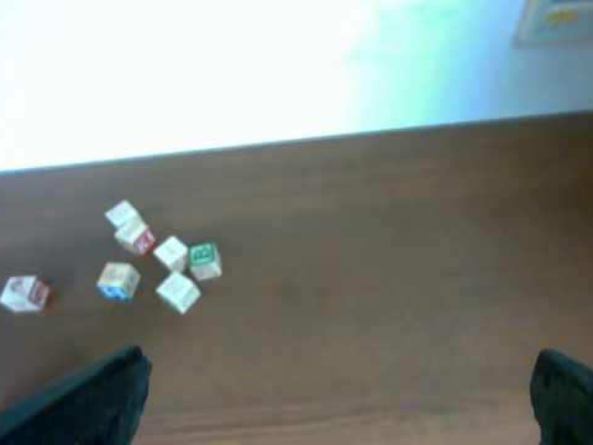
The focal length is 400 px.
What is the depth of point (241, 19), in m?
0.483
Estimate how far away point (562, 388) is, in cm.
8.2
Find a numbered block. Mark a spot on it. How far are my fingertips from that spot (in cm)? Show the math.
Where the fingertips would meet: pixel (336, 368), depth ≈ 9.5 cm
Numbered block: pixel (26, 292), depth ≈ 44.7 cm
Ahead = object depth - fingertip depth = 44.7 - 9.5 = 35.2 cm
Right of the fingertips ≈ -35.0 cm
Down from the fingertips ≈ 4.5 cm
Total distance = √(ahead² + right² + down²) = √(35.2² + (-35.0)² + 4.5²) = 49.8 cm
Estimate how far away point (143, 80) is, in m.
0.527
